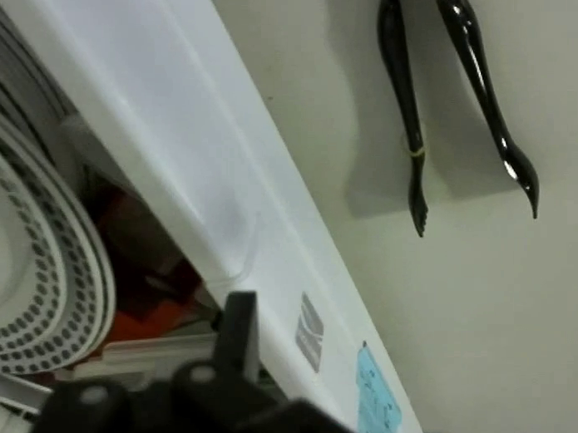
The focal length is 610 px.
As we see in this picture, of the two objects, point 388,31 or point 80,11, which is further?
point 388,31

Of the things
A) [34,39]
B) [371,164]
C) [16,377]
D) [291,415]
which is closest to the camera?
[291,415]

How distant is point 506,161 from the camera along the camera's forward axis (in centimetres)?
33.3

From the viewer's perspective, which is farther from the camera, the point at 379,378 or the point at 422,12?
the point at 379,378

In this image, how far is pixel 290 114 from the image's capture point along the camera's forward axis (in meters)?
0.347

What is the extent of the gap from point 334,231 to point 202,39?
18.5cm

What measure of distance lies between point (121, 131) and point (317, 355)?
0.512 ft

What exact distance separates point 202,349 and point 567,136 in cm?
24.9

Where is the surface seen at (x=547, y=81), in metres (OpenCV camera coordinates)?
(0.130, -0.067, 0.306)

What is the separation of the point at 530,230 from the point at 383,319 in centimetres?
13.7

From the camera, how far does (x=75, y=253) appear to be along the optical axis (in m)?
0.337

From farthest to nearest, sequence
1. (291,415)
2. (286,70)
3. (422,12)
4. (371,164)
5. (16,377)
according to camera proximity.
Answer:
(16,377) → (371,164) → (286,70) → (422,12) → (291,415)

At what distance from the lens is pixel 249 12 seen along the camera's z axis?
0.309 meters

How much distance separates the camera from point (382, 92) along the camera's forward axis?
0.327 m

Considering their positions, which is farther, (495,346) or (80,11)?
(495,346)

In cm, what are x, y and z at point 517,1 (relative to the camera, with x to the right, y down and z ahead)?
(10.5, -9.8, 28.2)

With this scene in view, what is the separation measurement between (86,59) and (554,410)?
48.0cm

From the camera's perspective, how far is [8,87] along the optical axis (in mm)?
303

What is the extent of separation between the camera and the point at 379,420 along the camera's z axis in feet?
1.239

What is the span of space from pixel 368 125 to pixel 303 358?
137 millimetres

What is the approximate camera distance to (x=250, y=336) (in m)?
0.132

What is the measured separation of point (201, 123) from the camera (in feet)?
0.792

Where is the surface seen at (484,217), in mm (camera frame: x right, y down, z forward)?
(121, 1, 375)
